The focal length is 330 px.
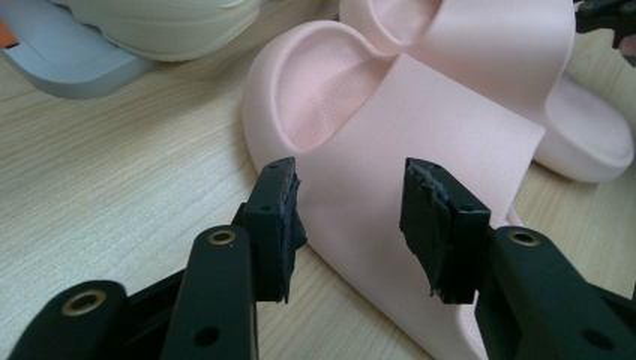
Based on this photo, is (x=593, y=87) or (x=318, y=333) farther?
(x=593, y=87)

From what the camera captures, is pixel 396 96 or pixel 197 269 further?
pixel 396 96

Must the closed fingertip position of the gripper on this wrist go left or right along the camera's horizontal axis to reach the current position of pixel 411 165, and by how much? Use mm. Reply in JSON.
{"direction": "right", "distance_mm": 19}

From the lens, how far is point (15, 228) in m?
0.13

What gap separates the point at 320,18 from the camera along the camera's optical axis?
23.3cm

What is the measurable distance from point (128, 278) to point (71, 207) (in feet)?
0.13

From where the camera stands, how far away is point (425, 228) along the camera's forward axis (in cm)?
9.0

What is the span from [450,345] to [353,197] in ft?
0.28

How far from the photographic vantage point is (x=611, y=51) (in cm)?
39.4

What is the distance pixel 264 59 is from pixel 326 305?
0.12 meters

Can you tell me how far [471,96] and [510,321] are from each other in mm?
107

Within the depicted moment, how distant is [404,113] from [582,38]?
39.3 cm

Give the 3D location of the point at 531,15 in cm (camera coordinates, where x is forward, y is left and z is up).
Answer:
(17.9, -11.8, 9.1)

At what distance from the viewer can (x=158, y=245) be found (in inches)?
5.66

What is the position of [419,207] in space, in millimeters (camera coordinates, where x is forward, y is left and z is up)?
(93, -29, -8)

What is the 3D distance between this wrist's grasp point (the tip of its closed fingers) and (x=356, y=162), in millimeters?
18

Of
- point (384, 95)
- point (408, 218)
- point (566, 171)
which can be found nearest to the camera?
point (408, 218)

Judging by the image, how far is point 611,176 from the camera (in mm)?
265

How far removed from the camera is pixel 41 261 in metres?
0.13

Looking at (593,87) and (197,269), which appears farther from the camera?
(593,87)

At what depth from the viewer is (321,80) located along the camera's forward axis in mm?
182

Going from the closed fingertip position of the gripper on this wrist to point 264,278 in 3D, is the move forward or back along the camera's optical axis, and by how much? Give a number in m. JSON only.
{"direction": "back", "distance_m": 0.034}

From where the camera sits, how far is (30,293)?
123mm

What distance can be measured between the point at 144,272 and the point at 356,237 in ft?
0.30

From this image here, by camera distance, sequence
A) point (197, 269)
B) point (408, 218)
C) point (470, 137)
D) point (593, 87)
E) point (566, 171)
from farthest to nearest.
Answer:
point (593, 87) > point (566, 171) > point (470, 137) > point (408, 218) > point (197, 269)

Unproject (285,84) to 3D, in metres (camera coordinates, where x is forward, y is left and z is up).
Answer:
(0.164, 0.016, 0.048)

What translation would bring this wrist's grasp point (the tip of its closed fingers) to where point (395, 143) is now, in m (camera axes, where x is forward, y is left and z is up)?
(0.015, -0.020, 0.016)
